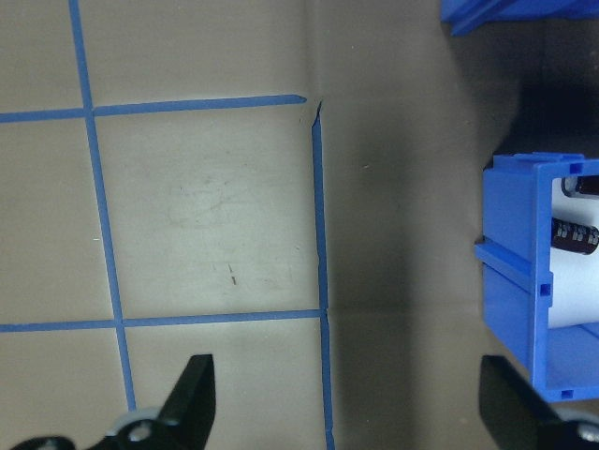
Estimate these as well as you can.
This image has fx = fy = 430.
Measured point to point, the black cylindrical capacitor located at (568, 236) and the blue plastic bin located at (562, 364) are 0.128 m apart.
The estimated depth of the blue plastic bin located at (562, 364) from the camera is 0.423 m.
